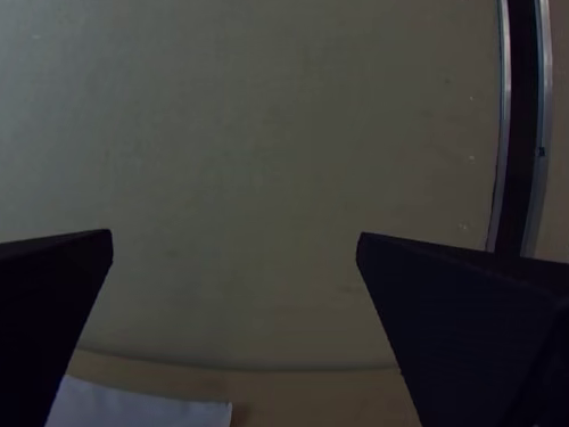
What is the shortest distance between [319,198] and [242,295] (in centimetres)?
17.8

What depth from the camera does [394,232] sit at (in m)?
0.562

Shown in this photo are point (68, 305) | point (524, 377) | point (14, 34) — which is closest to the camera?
point (524, 377)

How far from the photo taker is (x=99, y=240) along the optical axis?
0.313ft

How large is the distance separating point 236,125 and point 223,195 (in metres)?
0.096

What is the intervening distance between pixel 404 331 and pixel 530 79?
24.43 inches

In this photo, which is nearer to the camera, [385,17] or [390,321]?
[390,321]

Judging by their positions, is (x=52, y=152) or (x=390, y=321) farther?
(x=52, y=152)

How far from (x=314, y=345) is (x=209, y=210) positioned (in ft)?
0.881

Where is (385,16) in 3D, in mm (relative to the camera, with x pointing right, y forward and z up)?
(151, 492, 271)

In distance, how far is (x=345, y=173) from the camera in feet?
1.763

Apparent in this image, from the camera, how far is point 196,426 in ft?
1.430

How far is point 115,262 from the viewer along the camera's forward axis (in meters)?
0.541

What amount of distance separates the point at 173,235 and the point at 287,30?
1.071 ft

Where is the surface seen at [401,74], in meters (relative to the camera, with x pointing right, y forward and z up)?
(0.170, 0.513, 0.189)

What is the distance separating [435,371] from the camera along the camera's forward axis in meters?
0.076

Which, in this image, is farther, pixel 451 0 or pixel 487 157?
pixel 487 157

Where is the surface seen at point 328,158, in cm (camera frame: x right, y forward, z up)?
(6.0, 53.1, 7.4)

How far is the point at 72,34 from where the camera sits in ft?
1.509

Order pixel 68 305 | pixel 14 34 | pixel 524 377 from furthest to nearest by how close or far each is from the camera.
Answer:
pixel 14 34, pixel 68 305, pixel 524 377

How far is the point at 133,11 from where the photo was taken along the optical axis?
0.462m

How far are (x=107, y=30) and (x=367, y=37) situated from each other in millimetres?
370

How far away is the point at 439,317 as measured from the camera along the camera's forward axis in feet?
0.247
